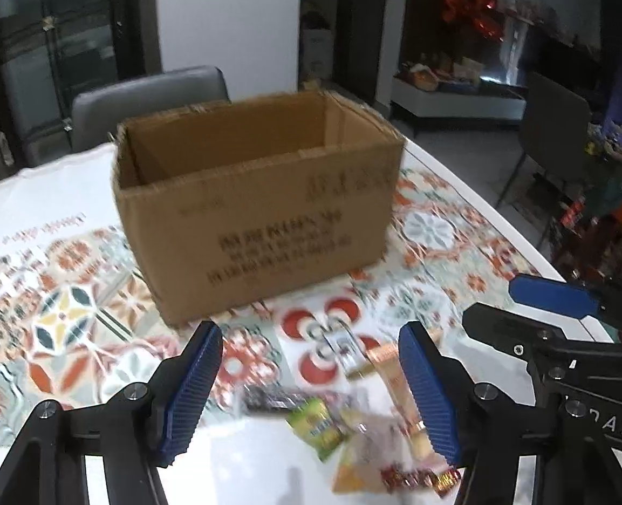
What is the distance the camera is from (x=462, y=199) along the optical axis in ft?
1.540

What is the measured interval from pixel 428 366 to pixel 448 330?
23.7 centimetres

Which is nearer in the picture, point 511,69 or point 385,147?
point 385,147

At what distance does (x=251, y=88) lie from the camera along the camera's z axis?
52.32 inches

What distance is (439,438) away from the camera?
76 mm

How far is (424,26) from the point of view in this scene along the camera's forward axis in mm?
2032

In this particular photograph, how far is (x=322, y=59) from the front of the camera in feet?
10.514

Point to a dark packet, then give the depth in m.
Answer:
(271, 398), 0.236 m

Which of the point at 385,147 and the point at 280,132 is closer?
the point at 385,147

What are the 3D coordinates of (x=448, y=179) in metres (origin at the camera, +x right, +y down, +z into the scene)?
(0.227, -0.119, 0.506)

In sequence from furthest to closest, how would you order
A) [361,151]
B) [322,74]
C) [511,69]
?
[322,74] > [511,69] > [361,151]

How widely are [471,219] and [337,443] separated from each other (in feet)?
1.161

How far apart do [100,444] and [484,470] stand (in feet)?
0.305

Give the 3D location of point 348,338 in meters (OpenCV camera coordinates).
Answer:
(0.033, 0.077, 0.289)

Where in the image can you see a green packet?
[316, 424]

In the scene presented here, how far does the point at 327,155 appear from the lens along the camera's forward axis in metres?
0.231

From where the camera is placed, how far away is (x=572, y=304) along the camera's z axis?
5.50 inches

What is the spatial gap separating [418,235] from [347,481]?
0.299 metres

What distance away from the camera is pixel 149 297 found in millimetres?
317
